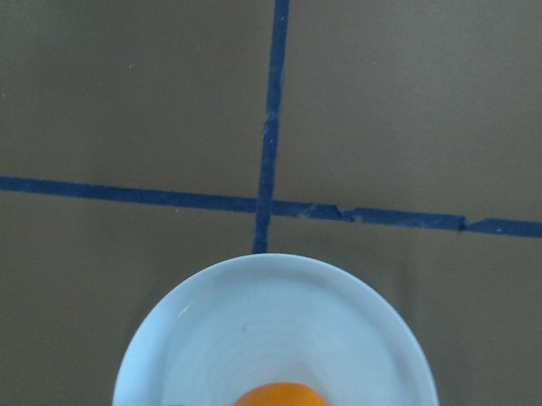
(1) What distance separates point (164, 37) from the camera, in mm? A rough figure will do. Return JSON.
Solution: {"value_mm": 276}
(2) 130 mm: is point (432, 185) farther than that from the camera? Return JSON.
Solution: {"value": true}
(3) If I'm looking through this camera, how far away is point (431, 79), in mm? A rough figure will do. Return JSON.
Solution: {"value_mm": 258}
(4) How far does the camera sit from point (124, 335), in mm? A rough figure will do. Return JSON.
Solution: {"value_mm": 255}
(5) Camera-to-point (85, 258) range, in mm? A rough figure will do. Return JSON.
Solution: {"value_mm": 262}
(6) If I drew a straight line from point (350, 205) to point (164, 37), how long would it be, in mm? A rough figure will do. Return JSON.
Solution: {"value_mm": 174}
